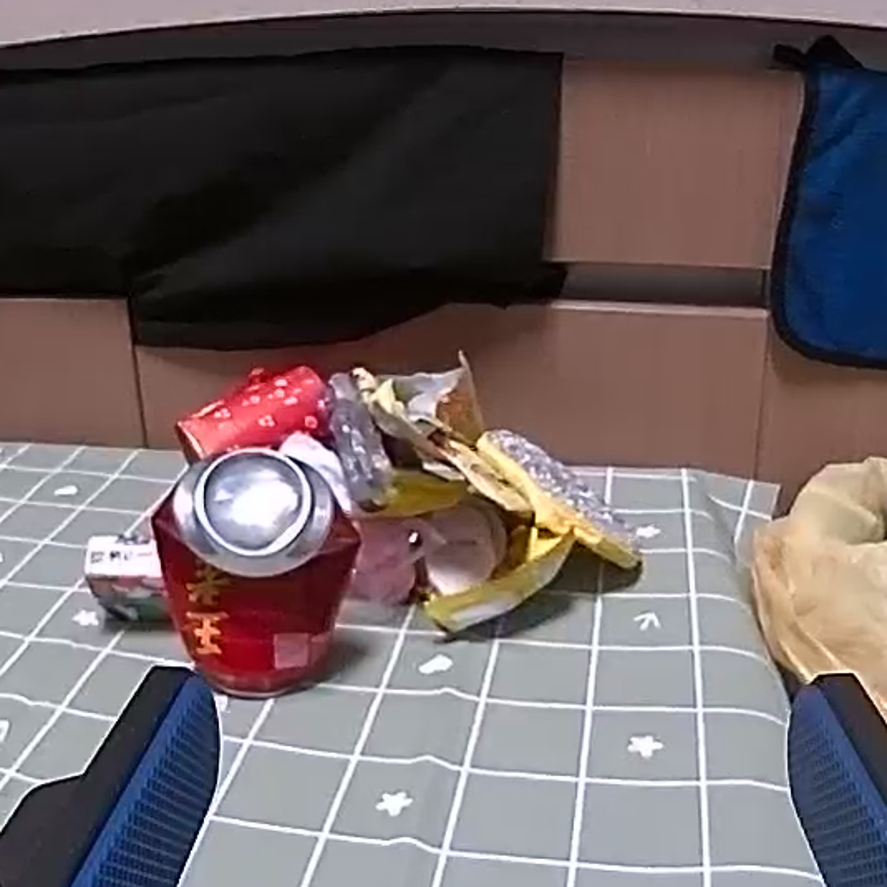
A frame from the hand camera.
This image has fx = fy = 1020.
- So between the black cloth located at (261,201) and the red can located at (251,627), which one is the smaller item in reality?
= red can
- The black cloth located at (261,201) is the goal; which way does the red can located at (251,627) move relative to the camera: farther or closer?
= farther
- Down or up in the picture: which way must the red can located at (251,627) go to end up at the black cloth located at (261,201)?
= up
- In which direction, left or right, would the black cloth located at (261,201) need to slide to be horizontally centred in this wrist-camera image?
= right
